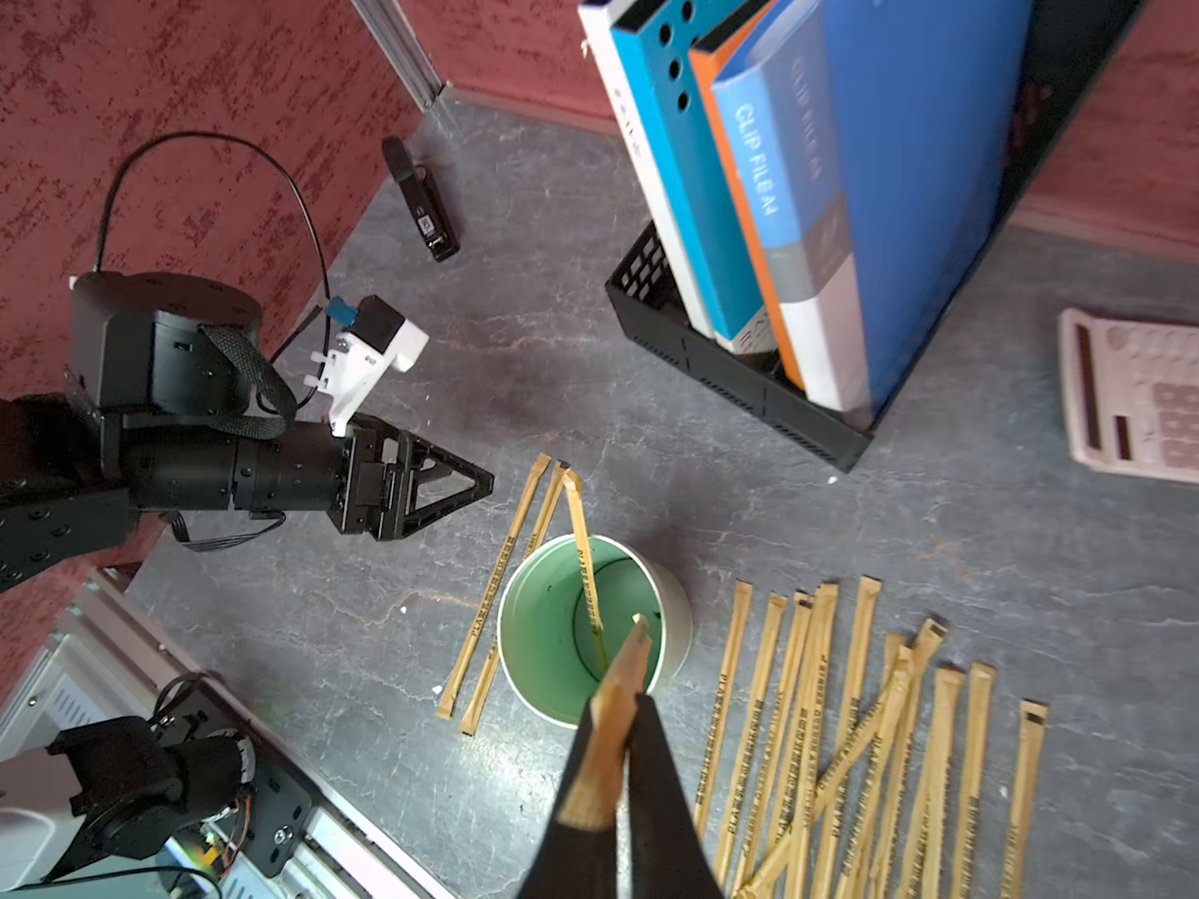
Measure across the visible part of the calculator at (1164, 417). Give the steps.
Physical size ≈ 12.1 cm
Edge pixels: (1157, 477), (1176, 324)
Apparent size = √((1176 − 1157)² + (477 − 324)²) = 154 px
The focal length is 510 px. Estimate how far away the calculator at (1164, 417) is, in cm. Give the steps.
Distance = focal length × physical size ÷ apparent size = 510 × 12.1 ÷ 154 = 40.1 cm
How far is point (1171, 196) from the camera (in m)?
0.416
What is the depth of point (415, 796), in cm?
44.5
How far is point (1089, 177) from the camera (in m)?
0.433
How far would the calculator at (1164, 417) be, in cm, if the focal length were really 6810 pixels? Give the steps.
Distance = focal length × physical size ÷ apparent size = 6810 × 12.1 ÷ 154 = 535.1 cm
